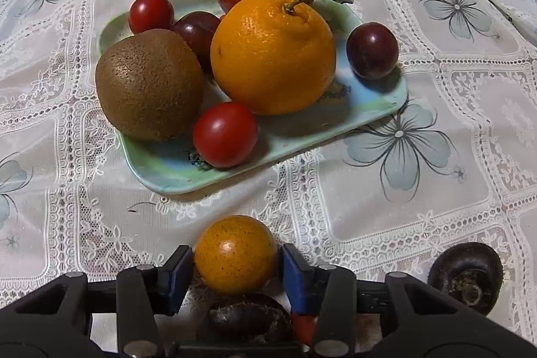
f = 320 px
Prompt: From the camera's angle, does the small orange at (235, 254) head right if it's pushed at the kiwi?
Response: no

Prompt: Making a two-panel strip of the small orange at (235, 254) and the kiwi arranged as they are in the photo, which panel goes on the right, the kiwi or the small orange at (235, 254)?
Response: the small orange

Prompt: Sliding a ruler held flat across the picture from its bottom edge upward, which of the small orange at (235, 254) or the kiwi does the ruler reach first?
Response: the small orange

Prompt: Someone sharing the camera's viewpoint is told to glance toward the pale green tray at (169, 177). With 12 o'clock straight ahead, should they glance nearer 9 o'clock or 3 o'clock?
Response: 9 o'clock

